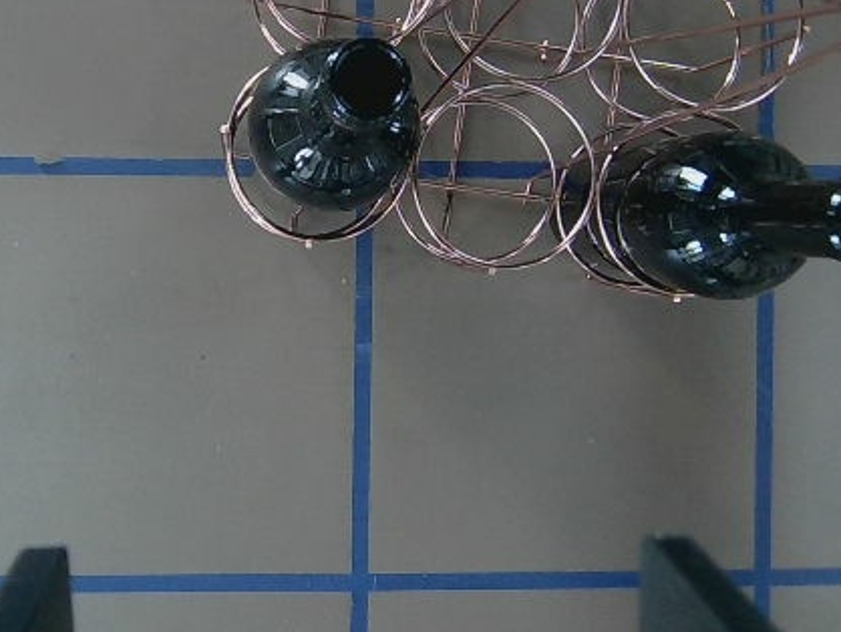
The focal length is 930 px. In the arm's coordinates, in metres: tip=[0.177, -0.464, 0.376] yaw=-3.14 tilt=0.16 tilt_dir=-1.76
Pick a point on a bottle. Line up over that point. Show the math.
Bottle: pixel (337, 107)
Going straight down, the gripper lands at: (284, 359)
Offset right in the picture ≈ 0.009 m
Offset up in the picture ≈ 0.101 m
Picture right, in the arm's axes = (cos(yaw), sin(yaw)) = (cos(-3.14), sin(-3.14)) = (-1.000, -0.002)
Picture up, in the arm's axes = (-sin(yaw), cos(yaw)) = (0.002, -1.000)
Move = offset right × picture right + offset up × picture up = 0.009 × (-1.000, -0.002) + 0.101 × (0.002, -1.000) = (-0.009, -0.101) m
Goal = tip + move = (0.177, -0.464) + (-0.009, -0.101) = (0.168, -0.565) m
Length of the move = √((-0.009)² + (-0.101)²) = 0.101 m
Lined up before the move (within 0.02 m)? 0.101 ≥ 0.02, so no
